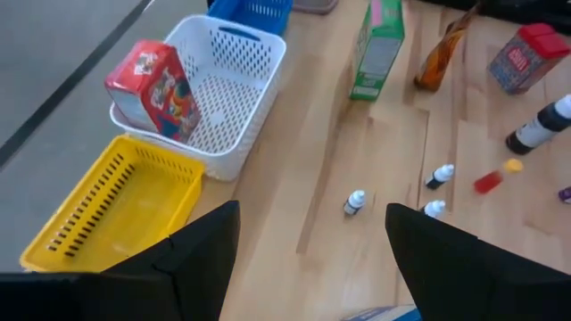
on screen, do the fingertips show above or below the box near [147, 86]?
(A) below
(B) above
A
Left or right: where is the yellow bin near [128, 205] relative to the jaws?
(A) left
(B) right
A
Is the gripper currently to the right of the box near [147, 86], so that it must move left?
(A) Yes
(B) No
A
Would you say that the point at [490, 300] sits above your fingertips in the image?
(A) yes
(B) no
B
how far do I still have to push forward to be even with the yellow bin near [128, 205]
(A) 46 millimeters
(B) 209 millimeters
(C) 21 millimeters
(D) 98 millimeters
B
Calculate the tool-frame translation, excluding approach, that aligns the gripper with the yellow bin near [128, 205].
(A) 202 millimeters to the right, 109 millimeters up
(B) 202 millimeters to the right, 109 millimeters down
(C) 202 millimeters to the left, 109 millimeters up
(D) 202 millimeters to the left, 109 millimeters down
D
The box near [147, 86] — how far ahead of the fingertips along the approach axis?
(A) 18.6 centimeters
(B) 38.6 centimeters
A
